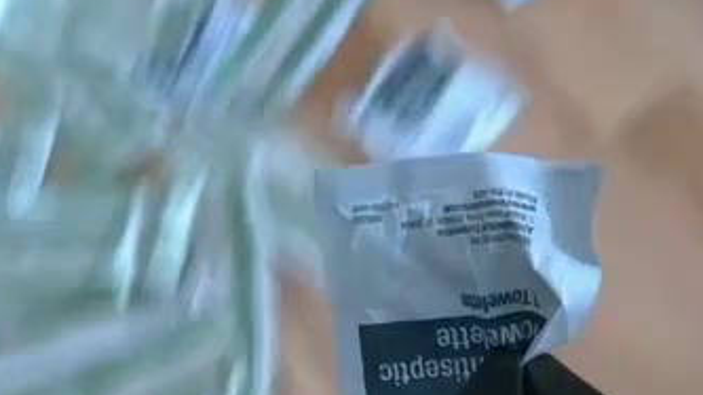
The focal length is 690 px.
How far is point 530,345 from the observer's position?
0.11 m

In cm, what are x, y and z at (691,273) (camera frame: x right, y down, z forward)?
(11.3, 2.5, 21.2)

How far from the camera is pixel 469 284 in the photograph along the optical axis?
4.38 inches

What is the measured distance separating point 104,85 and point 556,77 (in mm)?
166

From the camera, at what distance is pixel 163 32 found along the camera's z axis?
27.8cm

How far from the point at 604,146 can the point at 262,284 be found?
0.13 metres

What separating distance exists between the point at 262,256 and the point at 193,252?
23 mm

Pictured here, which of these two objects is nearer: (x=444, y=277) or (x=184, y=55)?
(x=444, y=277)

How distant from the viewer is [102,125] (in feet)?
0.86

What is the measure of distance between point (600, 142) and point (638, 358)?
78mm

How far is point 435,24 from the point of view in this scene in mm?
267

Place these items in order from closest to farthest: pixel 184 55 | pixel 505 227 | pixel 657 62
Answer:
1. pixel 505 227
2. pixel 657 62
3. pixel 184 55

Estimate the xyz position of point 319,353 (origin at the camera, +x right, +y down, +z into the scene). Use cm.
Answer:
(-0.9, 5.0, 21.8)

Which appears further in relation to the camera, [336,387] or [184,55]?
[184,55]

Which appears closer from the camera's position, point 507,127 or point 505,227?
point 505,227

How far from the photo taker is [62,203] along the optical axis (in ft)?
0.82

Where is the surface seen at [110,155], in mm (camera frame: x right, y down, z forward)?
(-82, -14, 257)

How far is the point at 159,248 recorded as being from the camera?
0.24m

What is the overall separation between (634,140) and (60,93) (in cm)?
20.9

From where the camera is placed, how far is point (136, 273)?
0.768 feet

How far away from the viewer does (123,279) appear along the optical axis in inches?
9.22

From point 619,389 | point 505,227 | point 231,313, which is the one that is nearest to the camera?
point 505,227
